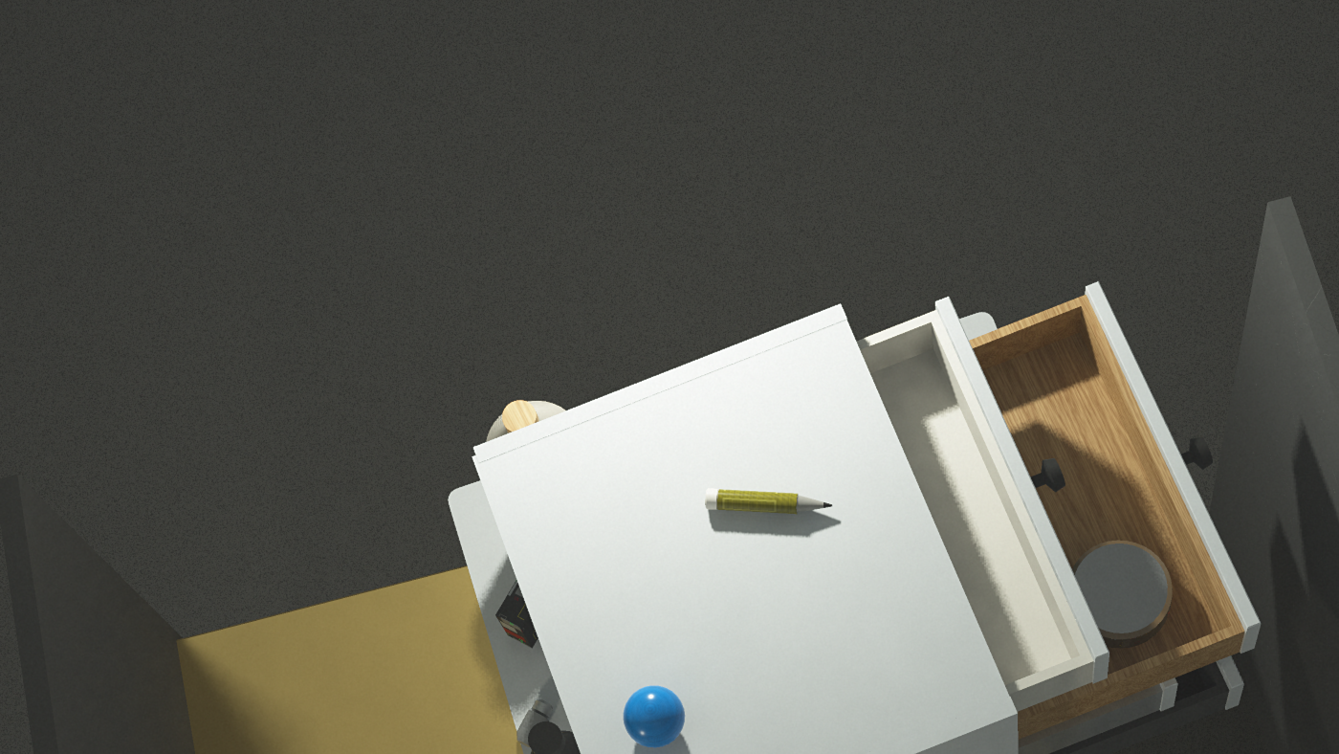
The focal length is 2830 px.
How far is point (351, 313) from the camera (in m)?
3.54
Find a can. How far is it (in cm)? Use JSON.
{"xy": [1125, 591], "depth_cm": 232.3}
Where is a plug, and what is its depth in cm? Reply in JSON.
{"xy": [532, 718], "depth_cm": 266.4}
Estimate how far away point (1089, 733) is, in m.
2.40
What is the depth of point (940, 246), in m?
3.48
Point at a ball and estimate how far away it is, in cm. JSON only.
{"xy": [653, 716], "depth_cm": 213.2}
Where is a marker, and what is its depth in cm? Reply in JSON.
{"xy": [760, 501], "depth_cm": 221.6}
